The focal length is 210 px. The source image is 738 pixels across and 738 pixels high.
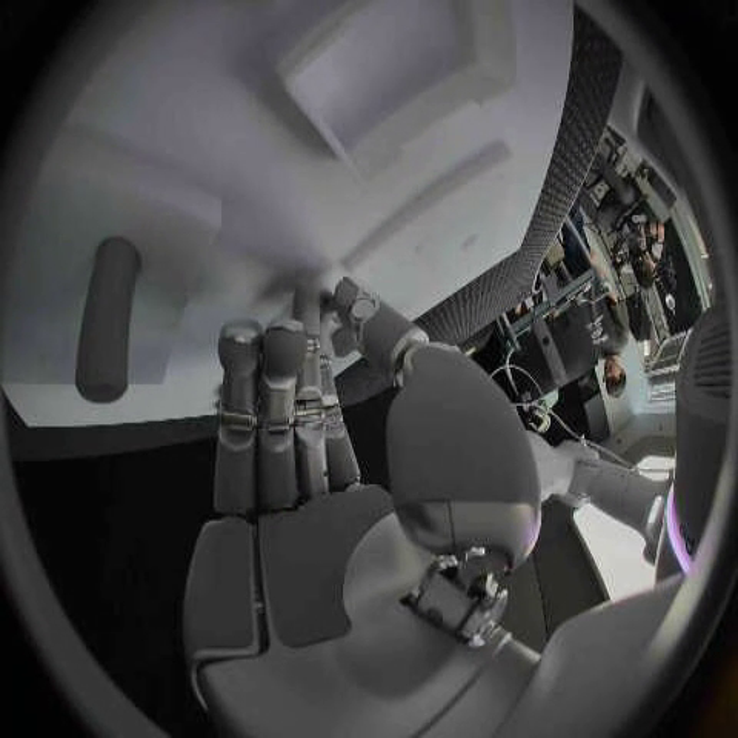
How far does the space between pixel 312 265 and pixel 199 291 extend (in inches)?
2.44

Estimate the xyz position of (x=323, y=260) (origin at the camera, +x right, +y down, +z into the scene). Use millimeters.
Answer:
(-22, -48, 109)

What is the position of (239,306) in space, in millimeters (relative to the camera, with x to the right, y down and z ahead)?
(-72, -29, 106)

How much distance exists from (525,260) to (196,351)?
414 mm

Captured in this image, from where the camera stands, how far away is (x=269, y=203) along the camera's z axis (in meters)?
0.068

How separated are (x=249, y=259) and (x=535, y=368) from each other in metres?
1.478

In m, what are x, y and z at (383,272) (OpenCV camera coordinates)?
(0.013, -0.052, 0.134)

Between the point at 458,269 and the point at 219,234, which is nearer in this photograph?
the point at 219,234

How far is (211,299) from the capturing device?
0.293ft

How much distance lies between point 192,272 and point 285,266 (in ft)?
0.159

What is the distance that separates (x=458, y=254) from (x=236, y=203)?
6.29 inches

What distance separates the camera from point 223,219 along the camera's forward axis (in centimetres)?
6.2

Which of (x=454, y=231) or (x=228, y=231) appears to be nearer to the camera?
(x=228, y=231)

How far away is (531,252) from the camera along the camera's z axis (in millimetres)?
233

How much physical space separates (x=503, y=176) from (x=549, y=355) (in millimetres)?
1286

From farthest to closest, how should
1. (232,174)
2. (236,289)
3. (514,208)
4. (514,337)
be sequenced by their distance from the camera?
(514,337), (514,208), (236,289), (232,174)

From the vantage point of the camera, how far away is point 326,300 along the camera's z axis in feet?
0.442

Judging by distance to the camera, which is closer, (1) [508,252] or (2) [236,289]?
(2) [236,289]

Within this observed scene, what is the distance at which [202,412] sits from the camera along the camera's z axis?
0.647 ft

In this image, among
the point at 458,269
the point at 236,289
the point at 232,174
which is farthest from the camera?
the point at 458,269

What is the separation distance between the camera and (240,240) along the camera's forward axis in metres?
0.074

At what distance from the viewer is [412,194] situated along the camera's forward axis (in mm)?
92

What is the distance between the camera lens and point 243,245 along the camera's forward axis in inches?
3.01
